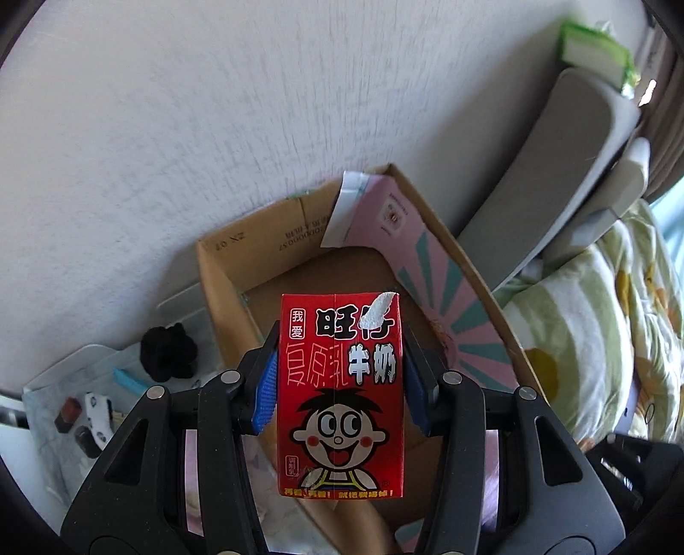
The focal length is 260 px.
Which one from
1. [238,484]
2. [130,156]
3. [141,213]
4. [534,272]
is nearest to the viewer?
[238,484]

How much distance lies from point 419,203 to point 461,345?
0.407ft

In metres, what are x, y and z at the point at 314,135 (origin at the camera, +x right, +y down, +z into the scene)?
(-0.021, -0.102, 0.179)

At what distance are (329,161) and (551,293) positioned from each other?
0.465m

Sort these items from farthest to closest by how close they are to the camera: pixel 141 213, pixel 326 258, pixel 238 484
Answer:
pixel 326 258
pixel 141 213
pixel 238 484

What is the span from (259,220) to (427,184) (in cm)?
21.3

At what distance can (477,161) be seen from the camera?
0.322m

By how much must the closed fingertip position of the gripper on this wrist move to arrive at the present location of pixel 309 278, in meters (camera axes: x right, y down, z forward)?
(-0.035, -0.026, 0.149)

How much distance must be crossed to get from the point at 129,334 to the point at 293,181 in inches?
10.65

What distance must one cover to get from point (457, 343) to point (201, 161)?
242 millimetres

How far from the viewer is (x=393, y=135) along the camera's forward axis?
0.216 metres

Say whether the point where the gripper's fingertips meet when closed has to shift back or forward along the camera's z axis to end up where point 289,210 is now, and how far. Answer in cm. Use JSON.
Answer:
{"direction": "forward", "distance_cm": 9.3}

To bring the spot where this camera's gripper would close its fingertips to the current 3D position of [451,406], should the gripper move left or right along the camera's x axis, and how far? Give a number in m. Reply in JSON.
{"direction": "right", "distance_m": 0.033}

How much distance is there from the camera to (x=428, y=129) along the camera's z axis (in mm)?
229

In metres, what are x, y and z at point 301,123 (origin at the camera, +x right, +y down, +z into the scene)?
(-0.029, -0.105, 0.164)

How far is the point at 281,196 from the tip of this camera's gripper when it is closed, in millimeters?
138

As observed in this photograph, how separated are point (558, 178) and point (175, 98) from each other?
40.8 centimetres

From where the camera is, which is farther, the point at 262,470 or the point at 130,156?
the point at 262,470

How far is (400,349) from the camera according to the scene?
0.095m

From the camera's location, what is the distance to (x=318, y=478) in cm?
7.3

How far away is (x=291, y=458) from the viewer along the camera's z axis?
0.253 feet

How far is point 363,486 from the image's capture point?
7.1 centimetres

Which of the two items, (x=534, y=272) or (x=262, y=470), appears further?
(x=534, y=272)

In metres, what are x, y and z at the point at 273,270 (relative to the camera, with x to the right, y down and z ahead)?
(-0.072, -0.001, 0.271)

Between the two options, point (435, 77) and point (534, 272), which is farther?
point (534, 272)

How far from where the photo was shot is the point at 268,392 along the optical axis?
0.083m

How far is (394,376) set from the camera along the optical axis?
0.090m
